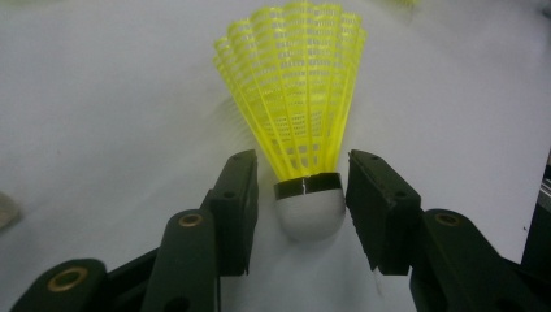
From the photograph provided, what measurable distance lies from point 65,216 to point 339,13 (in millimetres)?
115

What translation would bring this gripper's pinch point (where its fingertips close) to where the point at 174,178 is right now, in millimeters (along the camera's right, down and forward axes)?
(-52, 3, 4)

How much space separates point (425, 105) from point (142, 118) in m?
0.162

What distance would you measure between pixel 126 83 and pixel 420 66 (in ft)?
0.599

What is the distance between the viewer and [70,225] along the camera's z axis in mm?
99

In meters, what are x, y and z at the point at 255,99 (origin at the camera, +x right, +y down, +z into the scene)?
(-0.006, -0.017, 0.086)

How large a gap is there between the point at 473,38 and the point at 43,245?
0.996 feet

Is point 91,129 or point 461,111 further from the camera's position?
point 461,111

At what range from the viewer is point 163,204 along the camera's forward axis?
0.110 metres

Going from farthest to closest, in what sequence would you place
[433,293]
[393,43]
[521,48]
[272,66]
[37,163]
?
1. [521,48]
2. [393,43]
3. [37,163]
4. [272,66]
5. [433,293]

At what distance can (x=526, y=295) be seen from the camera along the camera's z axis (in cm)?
4.6

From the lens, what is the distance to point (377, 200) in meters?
0.075

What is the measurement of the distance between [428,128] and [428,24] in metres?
0.110

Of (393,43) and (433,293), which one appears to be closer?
(433,293)

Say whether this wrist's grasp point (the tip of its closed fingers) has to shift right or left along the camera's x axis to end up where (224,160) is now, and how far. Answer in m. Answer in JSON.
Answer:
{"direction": "left", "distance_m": 0.033}

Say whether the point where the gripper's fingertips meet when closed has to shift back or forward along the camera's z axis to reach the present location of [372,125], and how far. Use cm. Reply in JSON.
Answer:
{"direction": "forward", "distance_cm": 4.4}

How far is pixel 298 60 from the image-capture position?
8.2 centimetres

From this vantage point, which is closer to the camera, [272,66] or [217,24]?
[272,66]

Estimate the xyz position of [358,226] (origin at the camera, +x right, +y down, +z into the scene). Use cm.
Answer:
(2.6, 2.2, 8.8)

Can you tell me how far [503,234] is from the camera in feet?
0.463

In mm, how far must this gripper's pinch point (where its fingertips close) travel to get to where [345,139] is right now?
45

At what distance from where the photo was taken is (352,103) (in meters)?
0.161

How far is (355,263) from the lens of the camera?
0.117 metres

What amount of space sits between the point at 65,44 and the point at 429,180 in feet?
0.640

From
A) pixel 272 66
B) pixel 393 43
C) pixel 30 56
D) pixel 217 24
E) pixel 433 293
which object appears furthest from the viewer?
pixel 393 43

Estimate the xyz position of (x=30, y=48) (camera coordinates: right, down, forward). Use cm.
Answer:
(-11.4, -5.0, 13.0)

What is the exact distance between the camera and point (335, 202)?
3.34 inches
